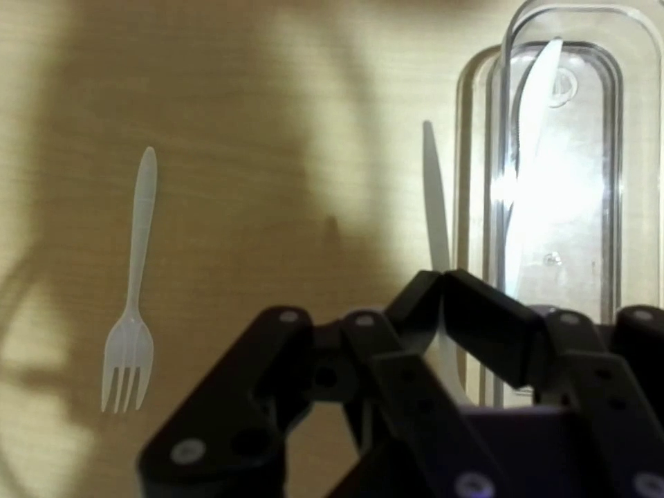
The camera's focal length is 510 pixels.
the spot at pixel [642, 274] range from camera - 276 millimetres
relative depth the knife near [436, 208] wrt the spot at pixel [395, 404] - 194 millimetres
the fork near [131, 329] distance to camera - 293 millimetres
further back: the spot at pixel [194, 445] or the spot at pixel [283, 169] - the spot at pixel [283, 169]
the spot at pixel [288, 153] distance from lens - 292 millimetres
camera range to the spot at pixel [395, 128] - 288 millimetres
